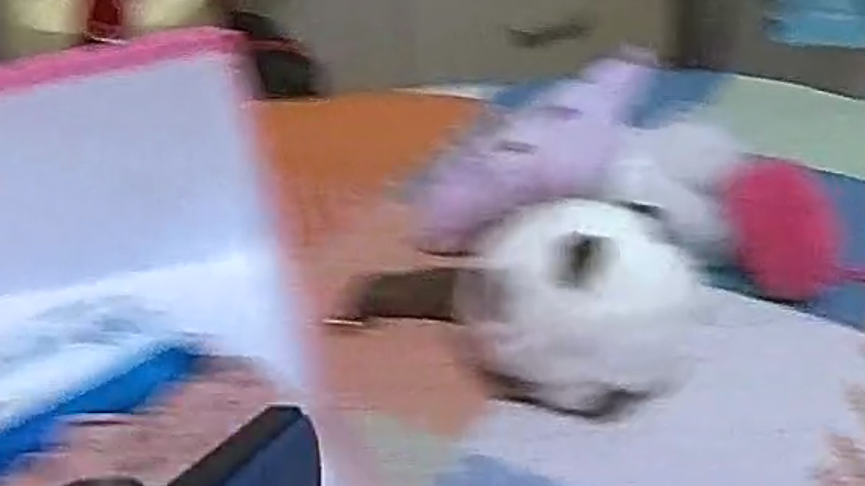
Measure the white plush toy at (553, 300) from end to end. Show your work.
Physical span ≈ 8.8 cm
Endpoints: (456, 282), (695, 327)
Span in the image = √((695 − 456)² + (327 − 282)²) = 243 px
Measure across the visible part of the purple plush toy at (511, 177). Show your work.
Physical span ≈ 11.2 cm
Endpoints: (416, 232), (638, 105)
Span in the image = √((638 − 416)² + (232 − 105)²) = 256 px
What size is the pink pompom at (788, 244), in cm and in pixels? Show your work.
Physical span ≈ 6.2 cm
Endpoints: (766, 158), (804, 302)
Span in the image = √((804 − 766)² + (302 − 158)²) = 149 px
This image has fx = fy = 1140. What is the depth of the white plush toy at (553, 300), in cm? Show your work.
Depth = focal length × physical span ÷ span in the image = 1140 × 8.8 ÷ 243 = 41.3 cm
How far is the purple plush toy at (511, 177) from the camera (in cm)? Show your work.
Depth = focal length × physical span ÷ span in the image = 1140 × 11.2 ÷ 256 = 49.9 cm
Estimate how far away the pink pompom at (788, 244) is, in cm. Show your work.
Depth = focal length × physical span ÷ span in the image = 1140 × 6.2 ÷ 149 = 47.4 cm
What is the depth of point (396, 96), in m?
0.66
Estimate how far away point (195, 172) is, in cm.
45.9
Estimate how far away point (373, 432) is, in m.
0.41
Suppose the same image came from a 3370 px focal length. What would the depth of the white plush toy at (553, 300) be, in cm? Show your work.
Depth = focal length × physical span ÷ span in the image = 3370 × 8.8 ÷ 243 = 122.0 cm
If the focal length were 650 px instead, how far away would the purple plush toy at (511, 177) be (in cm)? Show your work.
Depth = focal length × physical span ÷ span in the image = 650 × 11.2 ÷ 256 = 28.4 cm
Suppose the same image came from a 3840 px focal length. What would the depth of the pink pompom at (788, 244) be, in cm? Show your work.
Depth = focal length × physical span ÷ span in the image = 3840 × 6.2 ÷ 149 = 159.8 cm
